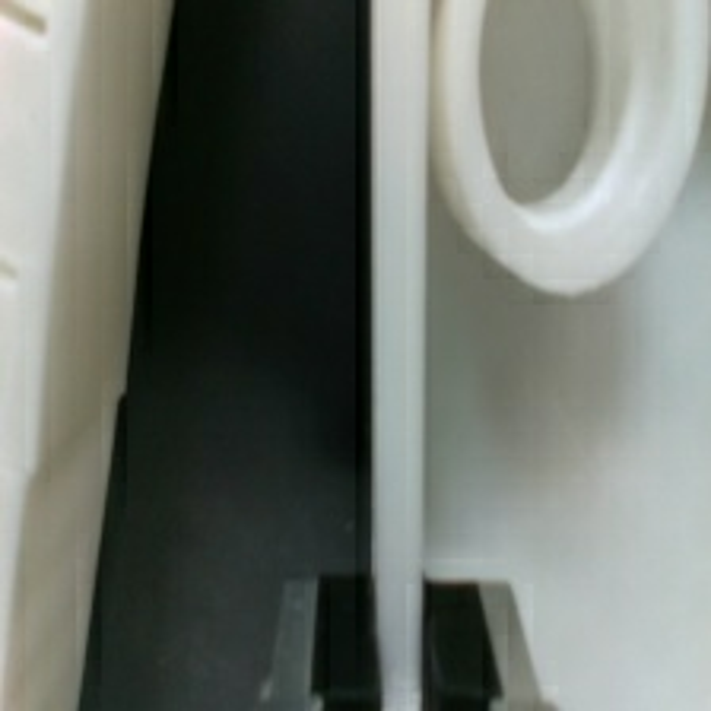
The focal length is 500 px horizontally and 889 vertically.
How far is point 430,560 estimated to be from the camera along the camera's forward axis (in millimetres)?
85

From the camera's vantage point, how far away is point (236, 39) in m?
0.097

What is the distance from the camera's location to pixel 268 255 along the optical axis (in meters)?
0.101

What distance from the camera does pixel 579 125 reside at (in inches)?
3.05

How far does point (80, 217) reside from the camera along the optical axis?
7.9 cm

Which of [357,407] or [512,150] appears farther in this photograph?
[357,407]

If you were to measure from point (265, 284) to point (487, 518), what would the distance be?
0.050m

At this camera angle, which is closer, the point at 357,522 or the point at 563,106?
the point at 563,106

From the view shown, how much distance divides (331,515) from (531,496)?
0.041 meters

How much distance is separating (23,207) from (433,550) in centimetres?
6.9

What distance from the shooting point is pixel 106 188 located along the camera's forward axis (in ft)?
0.276

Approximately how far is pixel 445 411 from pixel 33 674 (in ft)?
0.251

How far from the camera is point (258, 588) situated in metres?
0.107

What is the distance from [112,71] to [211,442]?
0.044 meters

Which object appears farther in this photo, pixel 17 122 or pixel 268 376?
pixel 268 376

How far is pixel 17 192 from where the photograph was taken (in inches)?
2.85

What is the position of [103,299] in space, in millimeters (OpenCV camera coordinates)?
(-46, -5, 89)

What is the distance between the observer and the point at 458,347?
0.081 m

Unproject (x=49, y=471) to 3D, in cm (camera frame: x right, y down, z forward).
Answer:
(-5.1, 1.1, 8.2)

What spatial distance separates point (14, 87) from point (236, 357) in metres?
0.045

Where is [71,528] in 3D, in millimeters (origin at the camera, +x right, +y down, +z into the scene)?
(-53, 19, 93)
